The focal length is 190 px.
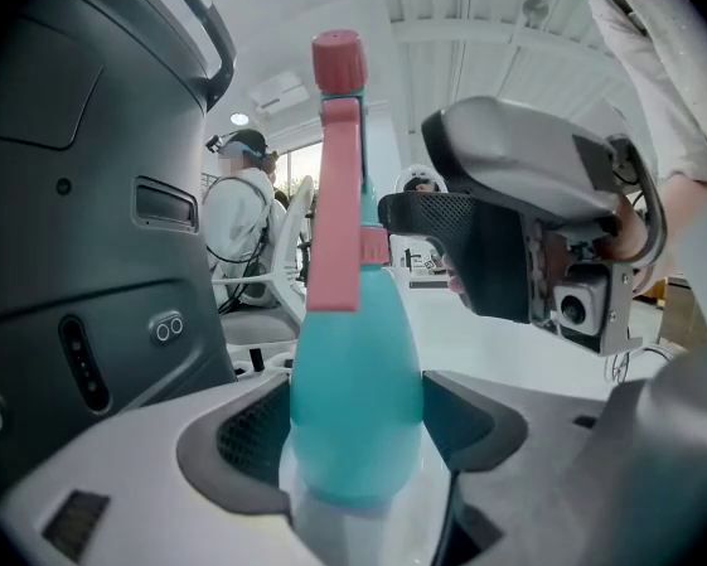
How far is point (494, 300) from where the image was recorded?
0.344ft

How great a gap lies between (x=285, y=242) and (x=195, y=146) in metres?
0.355

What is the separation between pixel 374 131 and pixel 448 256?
5130mm

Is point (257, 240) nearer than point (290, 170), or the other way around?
point (257, 240)

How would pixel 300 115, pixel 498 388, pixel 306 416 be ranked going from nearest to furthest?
pixel 498 388 < pixel 306 416 < pixel 300 115

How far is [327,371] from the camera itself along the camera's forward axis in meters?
0.088

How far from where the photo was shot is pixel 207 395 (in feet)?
0.211

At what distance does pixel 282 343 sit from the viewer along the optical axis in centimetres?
56.2

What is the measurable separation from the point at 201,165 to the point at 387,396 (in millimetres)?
434

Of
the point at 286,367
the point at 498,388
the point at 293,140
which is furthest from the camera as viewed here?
the point at 293,140

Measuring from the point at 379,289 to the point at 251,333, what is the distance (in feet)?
1.862

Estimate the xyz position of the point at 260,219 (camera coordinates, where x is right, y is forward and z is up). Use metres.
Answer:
(-0.318, 0.595, 0.216)

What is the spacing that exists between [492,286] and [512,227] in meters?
0.038

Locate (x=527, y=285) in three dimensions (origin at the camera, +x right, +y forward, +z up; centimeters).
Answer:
(10.9, 9.5, -0.2)

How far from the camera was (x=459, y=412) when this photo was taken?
0.236ft

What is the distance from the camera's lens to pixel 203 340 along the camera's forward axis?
9.77 inches

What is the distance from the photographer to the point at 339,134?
8.7 centimetres

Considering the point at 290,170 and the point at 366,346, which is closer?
the point at 366,346

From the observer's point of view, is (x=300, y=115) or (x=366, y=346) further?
(x=300, y=115)

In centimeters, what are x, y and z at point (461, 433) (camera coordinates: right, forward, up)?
(5.1, 6.9, -7.1)

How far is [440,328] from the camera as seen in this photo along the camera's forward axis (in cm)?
52.7

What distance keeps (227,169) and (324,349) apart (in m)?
0.801

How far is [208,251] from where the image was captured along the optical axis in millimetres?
502
